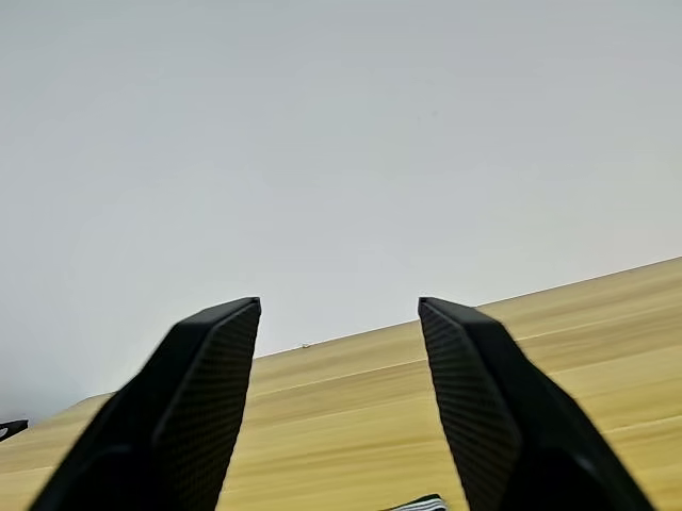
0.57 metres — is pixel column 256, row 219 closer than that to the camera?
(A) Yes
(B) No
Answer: (B) No
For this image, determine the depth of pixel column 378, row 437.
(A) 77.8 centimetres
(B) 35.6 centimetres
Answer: (B) 35.6 centimetres
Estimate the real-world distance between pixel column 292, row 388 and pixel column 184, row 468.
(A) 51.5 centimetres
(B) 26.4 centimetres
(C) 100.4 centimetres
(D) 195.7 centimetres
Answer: (A) 51.5 centimetres
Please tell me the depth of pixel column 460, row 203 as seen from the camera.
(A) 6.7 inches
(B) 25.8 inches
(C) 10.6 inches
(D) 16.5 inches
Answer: (B) 25.8 inches
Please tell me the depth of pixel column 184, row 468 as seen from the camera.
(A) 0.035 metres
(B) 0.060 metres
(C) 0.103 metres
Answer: (B) 0.060 metres
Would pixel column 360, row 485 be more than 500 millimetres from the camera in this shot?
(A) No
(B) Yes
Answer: (A) No
